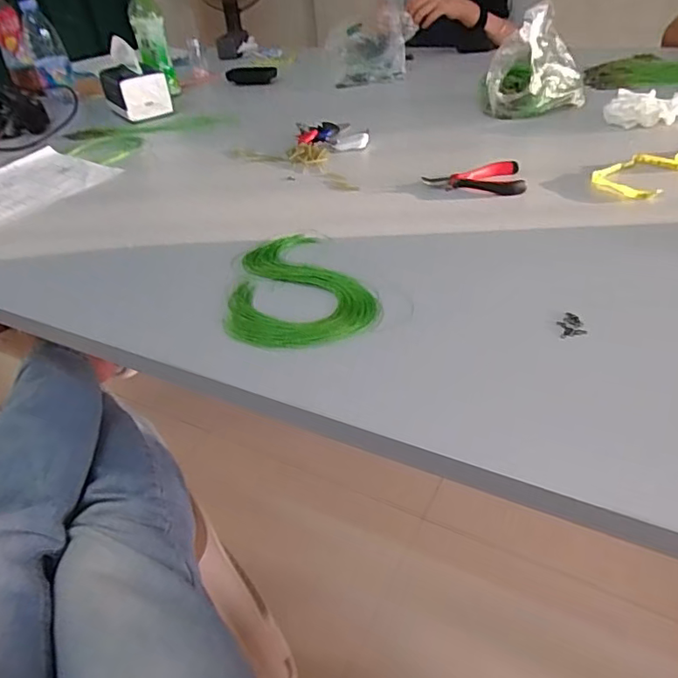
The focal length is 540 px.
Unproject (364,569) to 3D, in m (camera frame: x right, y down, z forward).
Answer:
(0.050, 0.450, 1.065)

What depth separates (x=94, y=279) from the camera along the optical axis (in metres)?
0.88

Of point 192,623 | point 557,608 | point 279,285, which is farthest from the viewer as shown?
point 557,608

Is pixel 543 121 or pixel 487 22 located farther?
pixel 487 22

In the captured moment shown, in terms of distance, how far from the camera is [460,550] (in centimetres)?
111.6

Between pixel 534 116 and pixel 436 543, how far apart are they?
0.83 m

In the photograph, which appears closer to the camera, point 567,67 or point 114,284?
point 567,67

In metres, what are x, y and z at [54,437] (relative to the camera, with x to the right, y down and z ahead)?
(-0.325, 0.112, 0.623)

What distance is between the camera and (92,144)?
0.90 metres

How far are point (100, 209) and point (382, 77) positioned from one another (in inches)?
24.45

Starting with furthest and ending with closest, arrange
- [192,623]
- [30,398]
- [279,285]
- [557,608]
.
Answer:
[557,608] → [30,398] → [279,285] → [192,623]

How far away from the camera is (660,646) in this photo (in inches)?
37.01

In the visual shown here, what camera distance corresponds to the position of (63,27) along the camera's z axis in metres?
2.13

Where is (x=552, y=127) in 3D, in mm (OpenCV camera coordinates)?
(330, -326, 841)

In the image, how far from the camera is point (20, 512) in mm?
501

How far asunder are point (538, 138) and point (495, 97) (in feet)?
0.30

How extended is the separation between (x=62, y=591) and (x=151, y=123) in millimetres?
803

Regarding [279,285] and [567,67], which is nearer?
[279,285]

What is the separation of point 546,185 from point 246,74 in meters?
0.80

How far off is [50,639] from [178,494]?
9.01 inches

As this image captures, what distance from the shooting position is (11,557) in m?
0.47

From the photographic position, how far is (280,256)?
1.873 feet

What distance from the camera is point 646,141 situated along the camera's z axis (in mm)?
746
